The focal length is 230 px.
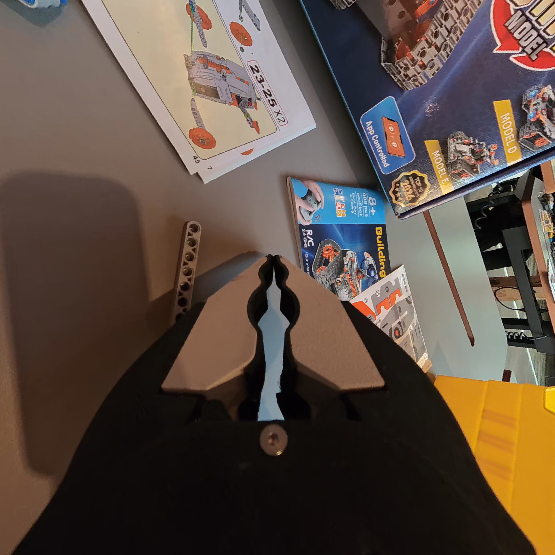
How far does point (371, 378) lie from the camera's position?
67 millimetres

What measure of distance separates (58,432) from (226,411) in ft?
0.29

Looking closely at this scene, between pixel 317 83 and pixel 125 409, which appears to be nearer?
pixel 125 409

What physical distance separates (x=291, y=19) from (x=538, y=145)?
8.46 inches

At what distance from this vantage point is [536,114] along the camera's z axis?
0.16 metres

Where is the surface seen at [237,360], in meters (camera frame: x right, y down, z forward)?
(-0.012, 0.025, 0.072)

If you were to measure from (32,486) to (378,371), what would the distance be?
13.5 centimetres

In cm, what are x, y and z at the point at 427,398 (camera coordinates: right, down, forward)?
(4.0, 3.2, 6.2)

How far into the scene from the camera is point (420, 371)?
6.9 cm

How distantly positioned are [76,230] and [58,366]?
5.8 centimetres

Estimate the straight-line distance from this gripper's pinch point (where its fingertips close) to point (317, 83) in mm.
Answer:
174

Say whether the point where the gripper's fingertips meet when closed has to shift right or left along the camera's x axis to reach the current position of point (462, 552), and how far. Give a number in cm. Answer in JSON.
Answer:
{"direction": "right", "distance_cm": 3.1}

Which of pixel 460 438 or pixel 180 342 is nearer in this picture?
pixel 460 438

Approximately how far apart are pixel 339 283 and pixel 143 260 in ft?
0.48

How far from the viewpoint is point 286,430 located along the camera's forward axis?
5.2 cm

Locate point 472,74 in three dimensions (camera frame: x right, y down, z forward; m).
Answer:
(0.133, -0.139, 0.159)

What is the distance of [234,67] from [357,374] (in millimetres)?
199

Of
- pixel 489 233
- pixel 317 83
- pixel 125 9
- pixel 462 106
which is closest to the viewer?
pixel 125 9

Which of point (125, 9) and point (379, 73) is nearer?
point (125, 9)

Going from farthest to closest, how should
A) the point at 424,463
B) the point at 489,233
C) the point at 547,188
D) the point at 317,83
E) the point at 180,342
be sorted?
the point at 489,233 > the point at 547,188 > the point at 317,83 > the point at 180,342 > the point at 424,463

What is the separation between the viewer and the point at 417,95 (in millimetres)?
174

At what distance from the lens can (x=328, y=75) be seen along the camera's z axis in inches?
8.59

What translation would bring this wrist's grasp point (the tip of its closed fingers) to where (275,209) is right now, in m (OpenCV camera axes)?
(0.000, -0.037, 0.016)

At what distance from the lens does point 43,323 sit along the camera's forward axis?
0.09 metres

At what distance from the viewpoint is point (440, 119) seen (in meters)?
0.18

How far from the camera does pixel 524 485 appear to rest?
17.7cm

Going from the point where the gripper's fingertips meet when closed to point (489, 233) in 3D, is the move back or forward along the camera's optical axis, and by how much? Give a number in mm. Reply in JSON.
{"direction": "forward", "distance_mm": 1281}
